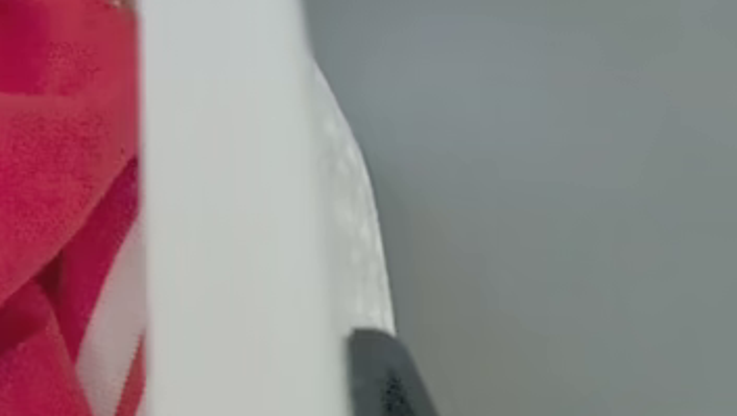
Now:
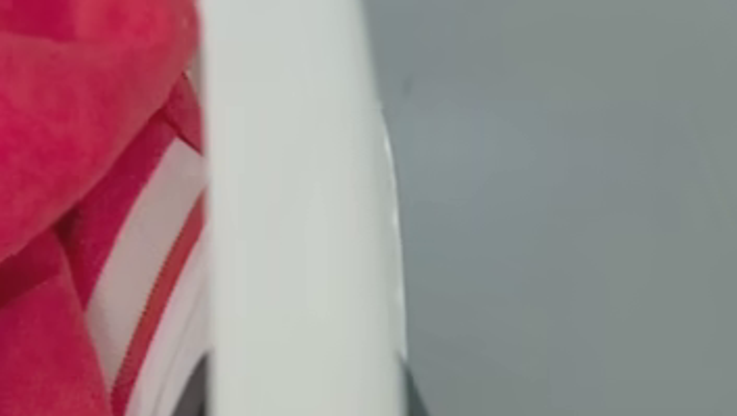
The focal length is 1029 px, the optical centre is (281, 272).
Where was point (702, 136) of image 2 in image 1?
[631, 138]
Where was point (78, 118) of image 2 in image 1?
moved
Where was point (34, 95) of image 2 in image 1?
moved
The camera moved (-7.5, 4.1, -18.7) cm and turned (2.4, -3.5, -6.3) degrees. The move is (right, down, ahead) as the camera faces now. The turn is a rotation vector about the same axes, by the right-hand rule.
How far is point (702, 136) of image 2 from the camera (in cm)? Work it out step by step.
Match in image 1: (631, 138)
Lens distortion: small
With the camera's turn undone = (631, 138) rotated by (-2.4, 3.5, 6.3) degrees = (712, 222)
Shift in y = 222 - 136 = 86 px
Pixels from centre = 222 - 272 = -50 px
Depth = (focal length * move down - pixels from centre * move ahead) / shift = (1029 * 4.1 - (-50) * (-18.7)) / 86 = (4218.9 - 935) / 86 = 3283.9 / 86 = 38.2 cm
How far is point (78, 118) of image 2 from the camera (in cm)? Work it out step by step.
Match in image 1: it moved, so can't triangulate
Depth by eye ≈ 17.0 cm
